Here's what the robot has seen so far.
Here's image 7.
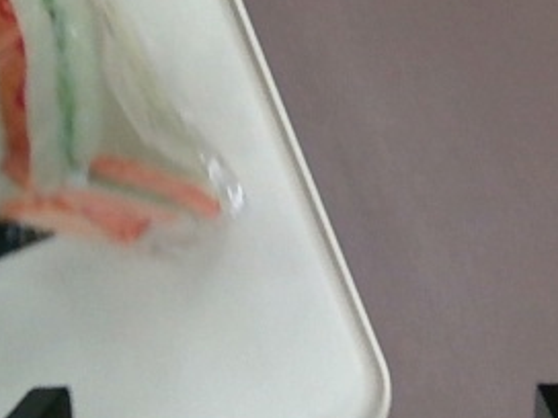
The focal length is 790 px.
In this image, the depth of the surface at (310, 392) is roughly 37.5 centimeters.
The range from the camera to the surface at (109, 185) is 29.9 centimeters.
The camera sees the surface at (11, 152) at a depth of 29.3 centimeters.
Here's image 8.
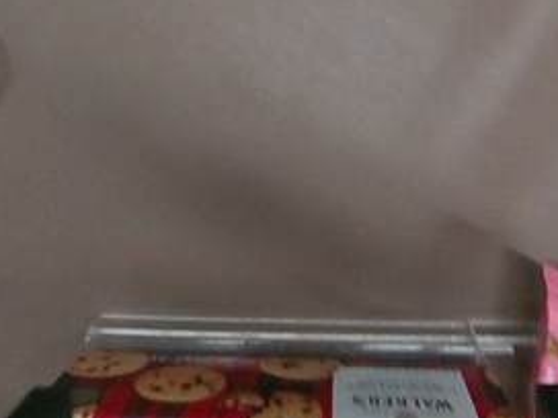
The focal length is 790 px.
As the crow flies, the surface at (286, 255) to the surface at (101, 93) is 15.0 centimeters.
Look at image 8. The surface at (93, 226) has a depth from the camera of 50.2 centimeters.
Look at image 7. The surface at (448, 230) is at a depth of 37.5 centimeters.
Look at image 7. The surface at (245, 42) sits 35.8 centimeters from the camera.
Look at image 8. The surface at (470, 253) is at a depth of 48.8 centimeters.
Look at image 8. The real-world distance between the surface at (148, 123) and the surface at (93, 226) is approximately 7.2 centimeters.
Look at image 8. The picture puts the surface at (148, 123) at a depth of 49.2 centimeters.
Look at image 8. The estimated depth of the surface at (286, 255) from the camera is 49.6 centimeters.
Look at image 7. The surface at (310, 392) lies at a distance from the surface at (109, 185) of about 14.2 centimeters.
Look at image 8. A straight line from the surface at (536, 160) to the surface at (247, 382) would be 21.7 centimeters long.
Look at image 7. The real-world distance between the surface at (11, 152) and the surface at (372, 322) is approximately 17.9 centimeters.
